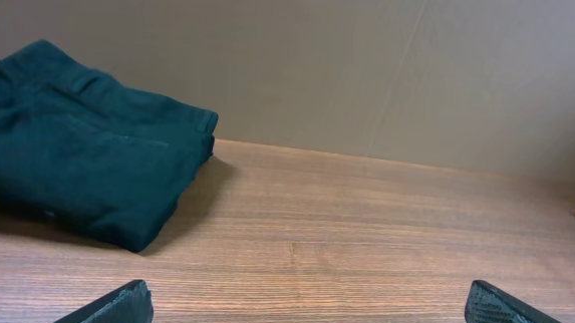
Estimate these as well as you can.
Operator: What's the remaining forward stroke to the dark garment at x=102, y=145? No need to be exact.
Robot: 10 in ahead.
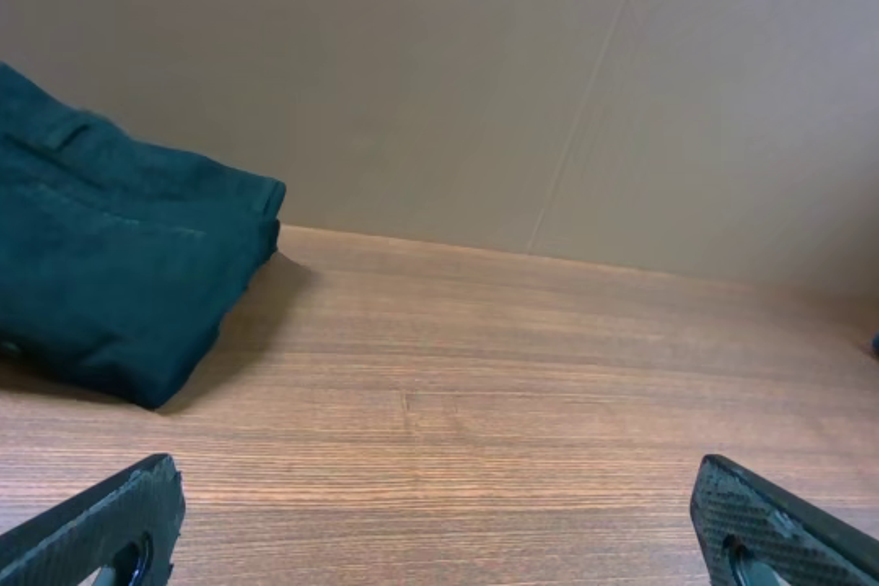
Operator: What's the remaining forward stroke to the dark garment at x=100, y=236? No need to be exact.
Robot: 10 in ahead.
